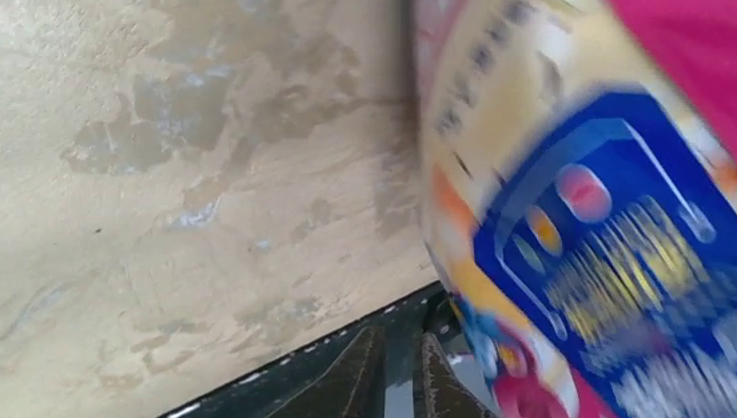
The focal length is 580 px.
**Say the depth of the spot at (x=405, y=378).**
Approx. 522 mm

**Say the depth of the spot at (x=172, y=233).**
Approx. 264 mm

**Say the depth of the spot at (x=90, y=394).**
Approx. 291 mm

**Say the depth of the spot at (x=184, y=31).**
Approx. 213 mm

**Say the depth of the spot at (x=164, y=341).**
Approx. 302 mm

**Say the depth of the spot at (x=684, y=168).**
Approx. 129 mm

